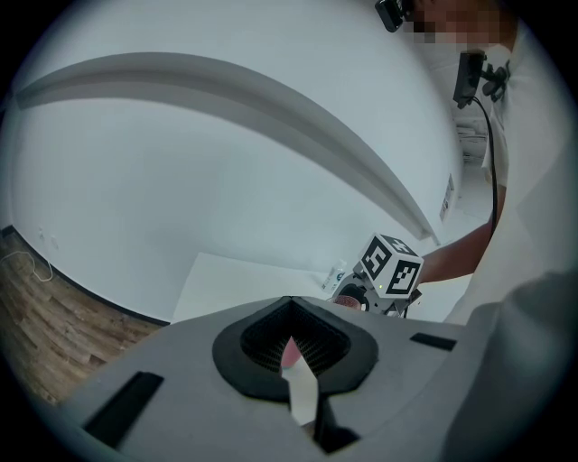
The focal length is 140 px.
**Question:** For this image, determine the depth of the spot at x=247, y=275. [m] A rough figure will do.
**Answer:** 0.54 meters

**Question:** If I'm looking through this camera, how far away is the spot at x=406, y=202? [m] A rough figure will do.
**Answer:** 0.90 meters

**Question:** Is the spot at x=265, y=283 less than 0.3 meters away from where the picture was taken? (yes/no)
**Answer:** No

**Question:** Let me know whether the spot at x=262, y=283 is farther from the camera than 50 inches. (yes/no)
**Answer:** No

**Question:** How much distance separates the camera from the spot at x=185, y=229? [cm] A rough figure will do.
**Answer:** 53 centimeters

